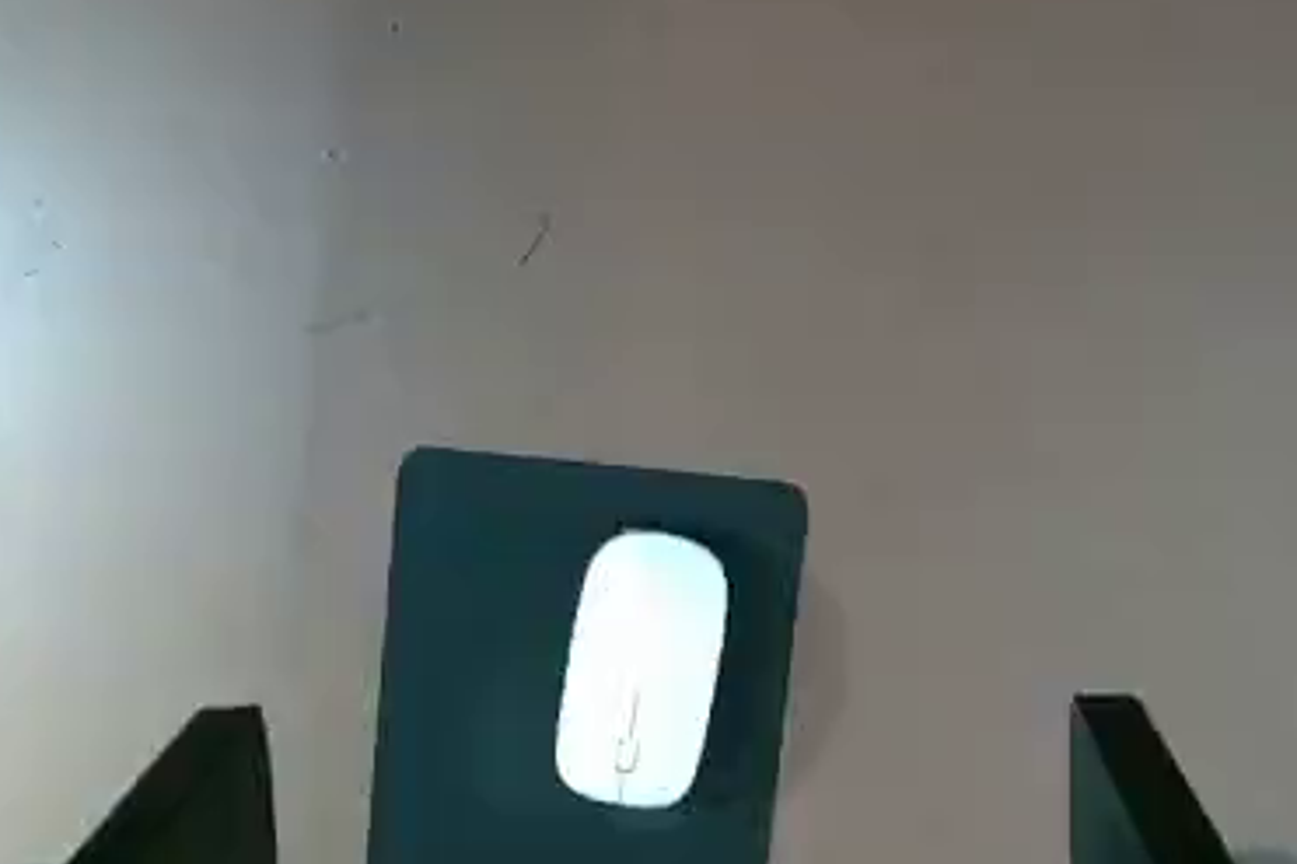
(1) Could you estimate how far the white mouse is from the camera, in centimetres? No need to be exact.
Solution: 52 centimeters
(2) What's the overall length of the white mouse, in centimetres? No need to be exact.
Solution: 11 centimeters
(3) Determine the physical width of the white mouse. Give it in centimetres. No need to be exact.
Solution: 6 centimeters
